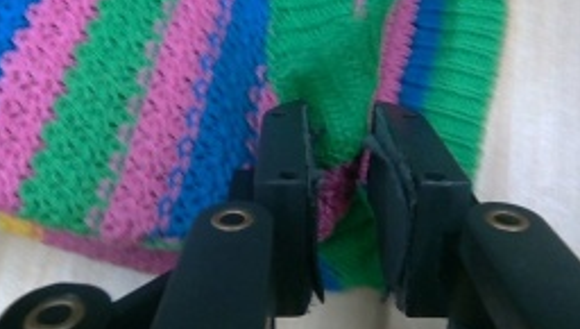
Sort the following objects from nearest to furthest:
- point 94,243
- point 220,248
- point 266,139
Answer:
1. point 220,248
2. point 266,139
3. point 94,243

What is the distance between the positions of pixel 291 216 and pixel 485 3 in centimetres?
9.3

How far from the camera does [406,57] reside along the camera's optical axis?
0.430 feet

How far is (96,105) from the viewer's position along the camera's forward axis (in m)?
0.124

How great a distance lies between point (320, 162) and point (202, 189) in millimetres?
25

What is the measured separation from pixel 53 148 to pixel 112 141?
14 mm

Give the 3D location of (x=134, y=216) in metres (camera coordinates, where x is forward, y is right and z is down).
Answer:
(0.107, -0.033, 0.011)

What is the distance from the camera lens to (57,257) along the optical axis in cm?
12.7

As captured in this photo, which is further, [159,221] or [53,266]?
[53,266]

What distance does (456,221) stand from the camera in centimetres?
7.7

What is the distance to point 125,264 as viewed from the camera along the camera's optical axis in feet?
0.363

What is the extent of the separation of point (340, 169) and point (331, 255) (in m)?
0.018

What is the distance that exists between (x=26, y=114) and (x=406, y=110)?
93 millimetres

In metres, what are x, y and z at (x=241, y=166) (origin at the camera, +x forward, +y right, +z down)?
(0.103, -0.010, 0.000)

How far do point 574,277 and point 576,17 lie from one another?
9.8 centimetres

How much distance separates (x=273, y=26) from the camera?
12.4 centimetres

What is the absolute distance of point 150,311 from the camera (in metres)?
0.069

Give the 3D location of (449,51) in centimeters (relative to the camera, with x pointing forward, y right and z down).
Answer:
(13.0, 4.3, -3.0)

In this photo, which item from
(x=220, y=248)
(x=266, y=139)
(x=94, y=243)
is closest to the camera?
(x=220, y=248)

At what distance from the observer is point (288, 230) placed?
0.080 meters

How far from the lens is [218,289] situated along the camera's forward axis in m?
0.062

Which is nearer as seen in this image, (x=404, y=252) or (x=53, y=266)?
(x=404, y=252)

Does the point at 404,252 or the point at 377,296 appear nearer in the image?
the point at 404,252
